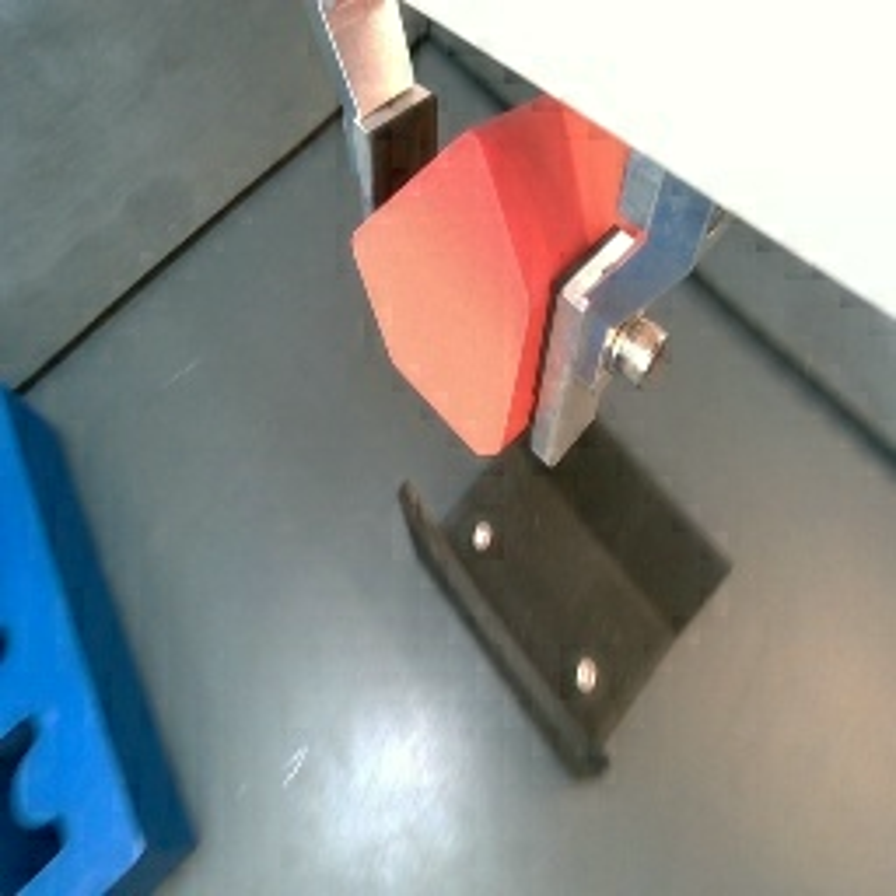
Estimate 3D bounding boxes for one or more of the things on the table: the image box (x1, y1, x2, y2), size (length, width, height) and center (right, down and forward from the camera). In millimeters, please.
- black metal bracket: [399, 427, 732, 774]; [117, 109, 66]; [57, 41, 272] mm

